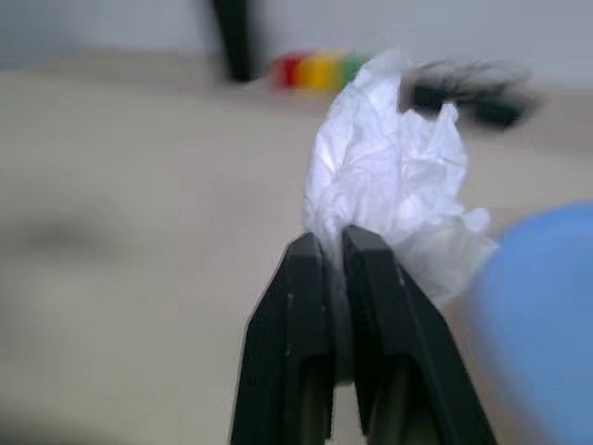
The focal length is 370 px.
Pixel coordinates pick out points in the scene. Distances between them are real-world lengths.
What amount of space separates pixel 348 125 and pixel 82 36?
2.986ft

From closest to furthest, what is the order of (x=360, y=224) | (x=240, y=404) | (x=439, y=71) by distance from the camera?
(x=240, y=404)
(x=360, y=224)
(x=439, y=71)

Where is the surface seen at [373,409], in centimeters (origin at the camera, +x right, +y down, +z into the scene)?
(1.4, 3.3, 6.5)

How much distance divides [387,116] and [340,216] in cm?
4.2

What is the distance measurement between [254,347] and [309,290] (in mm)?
14

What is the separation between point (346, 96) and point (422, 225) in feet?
0.164

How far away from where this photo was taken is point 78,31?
788mm

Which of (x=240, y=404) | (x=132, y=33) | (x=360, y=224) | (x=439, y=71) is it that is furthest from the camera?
(x=132, y=33)

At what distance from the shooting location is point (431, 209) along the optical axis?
107mm

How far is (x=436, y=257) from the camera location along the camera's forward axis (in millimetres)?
104

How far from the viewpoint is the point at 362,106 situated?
11.8 centimetres

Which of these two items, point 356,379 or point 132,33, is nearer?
point 356,379

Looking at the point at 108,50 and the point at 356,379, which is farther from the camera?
the point at 108,50

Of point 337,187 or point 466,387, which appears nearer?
point 466,387

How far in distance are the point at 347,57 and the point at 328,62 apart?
0.090 meters

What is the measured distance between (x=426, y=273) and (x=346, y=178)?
0.035 m

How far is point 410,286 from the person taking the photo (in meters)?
0.072

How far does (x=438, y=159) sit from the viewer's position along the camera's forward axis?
0.116 meters

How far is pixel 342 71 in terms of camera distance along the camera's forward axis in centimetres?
48.0

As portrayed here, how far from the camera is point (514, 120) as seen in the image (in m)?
0.411

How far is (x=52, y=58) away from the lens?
0.803 metres

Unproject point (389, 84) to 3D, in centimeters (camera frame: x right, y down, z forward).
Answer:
(3.3, -4.7, 12.5)

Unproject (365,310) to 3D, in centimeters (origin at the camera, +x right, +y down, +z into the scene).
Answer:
(1.3, 1.6, 6.6)
